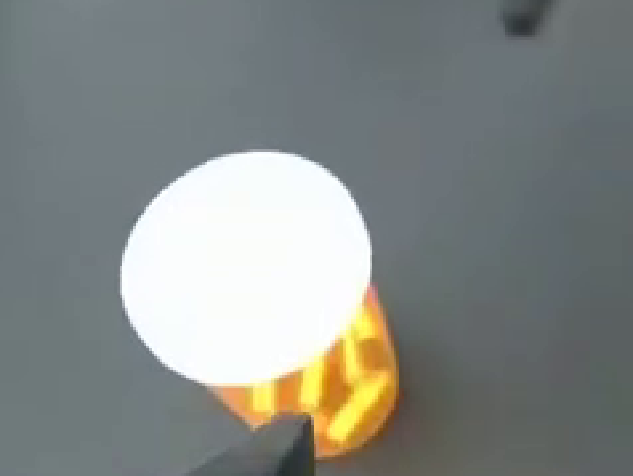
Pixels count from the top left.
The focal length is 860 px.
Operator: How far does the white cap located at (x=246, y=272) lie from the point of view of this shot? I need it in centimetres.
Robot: Around 15.5 cm.
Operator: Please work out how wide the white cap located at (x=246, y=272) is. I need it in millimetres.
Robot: That'd be about 45 mm.
